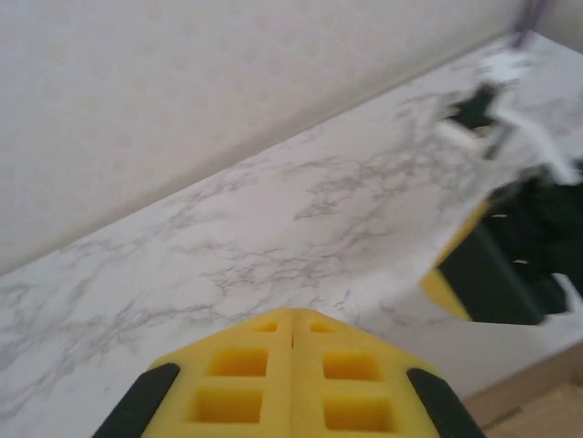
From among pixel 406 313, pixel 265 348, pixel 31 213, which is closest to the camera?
pixel 265 348

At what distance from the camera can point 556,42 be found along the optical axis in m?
0.637

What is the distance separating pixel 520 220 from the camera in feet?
0.559

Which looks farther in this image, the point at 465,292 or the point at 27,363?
the point at 27,363

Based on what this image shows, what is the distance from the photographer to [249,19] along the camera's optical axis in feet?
1.589

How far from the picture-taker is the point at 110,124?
506 mm

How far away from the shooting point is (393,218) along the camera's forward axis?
0.486 meters

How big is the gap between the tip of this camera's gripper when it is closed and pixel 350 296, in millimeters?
356

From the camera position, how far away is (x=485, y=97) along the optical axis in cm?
18.0

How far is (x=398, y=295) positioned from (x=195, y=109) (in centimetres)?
39.5

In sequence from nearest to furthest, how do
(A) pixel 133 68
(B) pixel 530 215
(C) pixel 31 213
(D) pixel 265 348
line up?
(D) pixel 265 348 → (B) pixel 530 215 → (A) pixel 133 68 → (C) pixel 31 213

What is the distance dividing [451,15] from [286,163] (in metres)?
0.397

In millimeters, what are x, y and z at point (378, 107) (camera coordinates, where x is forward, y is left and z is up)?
(627, -155, 194)

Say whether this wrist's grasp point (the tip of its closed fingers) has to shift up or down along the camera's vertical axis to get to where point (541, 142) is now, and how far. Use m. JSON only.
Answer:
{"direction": "up", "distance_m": 0.067}

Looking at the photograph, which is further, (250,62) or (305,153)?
(305,153)

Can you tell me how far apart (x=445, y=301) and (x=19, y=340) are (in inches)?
23.22

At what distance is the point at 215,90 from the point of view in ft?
1.760

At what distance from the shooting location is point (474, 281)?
189 mm

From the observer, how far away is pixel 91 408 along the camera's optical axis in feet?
1.411

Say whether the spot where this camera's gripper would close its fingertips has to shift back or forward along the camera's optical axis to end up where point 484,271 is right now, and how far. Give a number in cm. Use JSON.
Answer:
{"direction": "forward", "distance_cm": 8.9}

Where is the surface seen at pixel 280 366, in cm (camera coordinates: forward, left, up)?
(6.5, 0.2, -2.7)

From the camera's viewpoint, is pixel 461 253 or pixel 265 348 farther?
pixel 461 253

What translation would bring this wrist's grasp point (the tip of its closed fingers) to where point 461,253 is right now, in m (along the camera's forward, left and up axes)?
(0.093, -0.090, 0.011)

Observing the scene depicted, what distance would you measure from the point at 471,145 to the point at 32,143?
0.536 metres

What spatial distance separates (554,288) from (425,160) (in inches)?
15.27

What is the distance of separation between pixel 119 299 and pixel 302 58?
0.458 meters

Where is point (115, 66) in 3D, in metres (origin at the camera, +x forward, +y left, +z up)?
(0.455, 0.226, 0.195)
